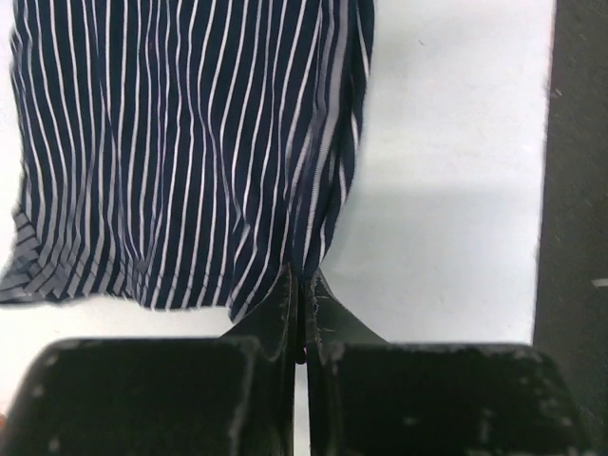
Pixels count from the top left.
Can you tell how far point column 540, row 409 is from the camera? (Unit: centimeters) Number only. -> 3.1
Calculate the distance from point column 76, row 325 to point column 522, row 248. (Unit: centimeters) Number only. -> 24.3
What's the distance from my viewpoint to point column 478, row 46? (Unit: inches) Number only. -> 4.5
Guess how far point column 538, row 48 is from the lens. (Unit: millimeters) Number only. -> 108
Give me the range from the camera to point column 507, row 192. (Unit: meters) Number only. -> 0.121
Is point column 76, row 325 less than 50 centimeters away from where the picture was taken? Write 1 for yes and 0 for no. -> 1
